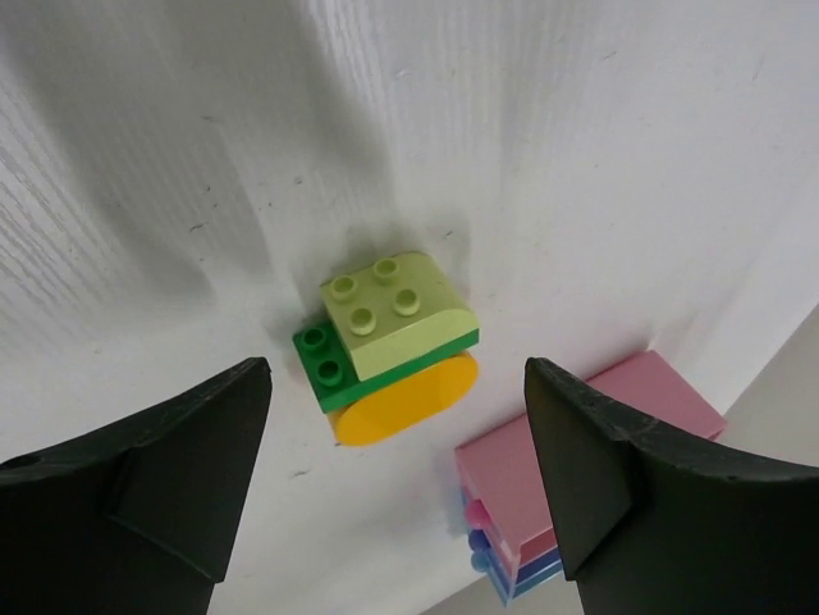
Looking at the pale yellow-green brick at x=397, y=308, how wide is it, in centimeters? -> 4.2
